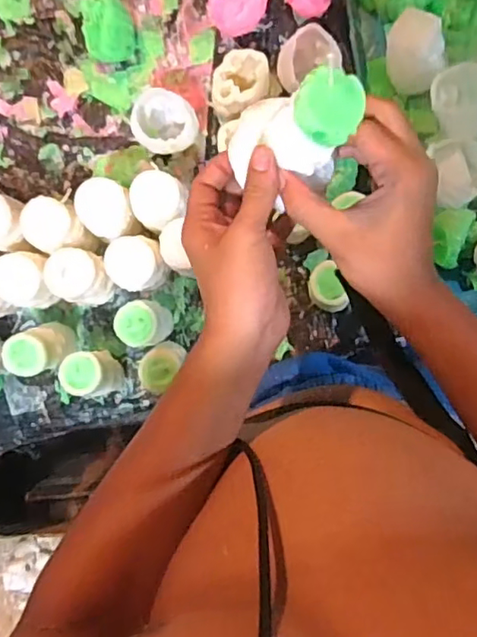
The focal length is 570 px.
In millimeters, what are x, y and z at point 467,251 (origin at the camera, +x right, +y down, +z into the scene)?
(277, -79, 673)

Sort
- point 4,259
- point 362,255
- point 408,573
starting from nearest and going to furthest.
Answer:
point 408,573, point 362,255, point 4,259

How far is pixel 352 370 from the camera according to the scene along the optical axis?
57.3 cm

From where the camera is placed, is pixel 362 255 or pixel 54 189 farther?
pixel 54 189

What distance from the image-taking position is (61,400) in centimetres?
77.0

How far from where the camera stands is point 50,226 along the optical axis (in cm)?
66.4

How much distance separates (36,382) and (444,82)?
2.050 ft

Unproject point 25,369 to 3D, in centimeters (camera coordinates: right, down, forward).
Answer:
(-24.3, 6.2, 67.3)

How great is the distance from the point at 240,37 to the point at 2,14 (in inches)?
11.85

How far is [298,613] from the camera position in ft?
0.86

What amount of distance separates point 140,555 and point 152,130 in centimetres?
53.0

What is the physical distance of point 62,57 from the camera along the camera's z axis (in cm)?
76.3

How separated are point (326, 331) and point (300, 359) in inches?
5.57

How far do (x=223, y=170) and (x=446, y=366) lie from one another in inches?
8.49

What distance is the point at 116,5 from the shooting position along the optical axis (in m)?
0.71

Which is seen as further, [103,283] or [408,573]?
[103,283]

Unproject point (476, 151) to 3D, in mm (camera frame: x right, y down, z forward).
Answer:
(278, -192, 657)

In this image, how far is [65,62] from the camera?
76.3 cm

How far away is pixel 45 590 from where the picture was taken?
37.5cm

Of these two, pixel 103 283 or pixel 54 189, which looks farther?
pixel 54 189

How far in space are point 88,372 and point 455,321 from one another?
42.5 cm

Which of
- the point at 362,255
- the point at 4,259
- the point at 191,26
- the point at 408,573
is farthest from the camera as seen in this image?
the point at 191,26

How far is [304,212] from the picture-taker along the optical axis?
1.274 feet
